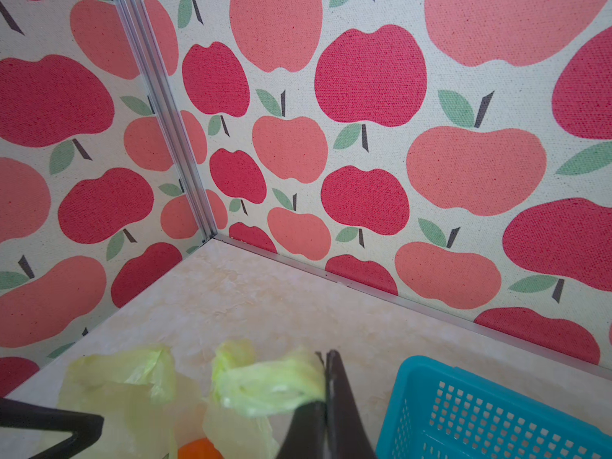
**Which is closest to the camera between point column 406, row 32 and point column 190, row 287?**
point column 406, row 32

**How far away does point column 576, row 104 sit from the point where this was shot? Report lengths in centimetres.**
28.2

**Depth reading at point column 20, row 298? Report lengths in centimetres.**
52.6

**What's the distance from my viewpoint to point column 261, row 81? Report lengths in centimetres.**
49.4

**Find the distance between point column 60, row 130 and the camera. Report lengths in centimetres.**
51.1

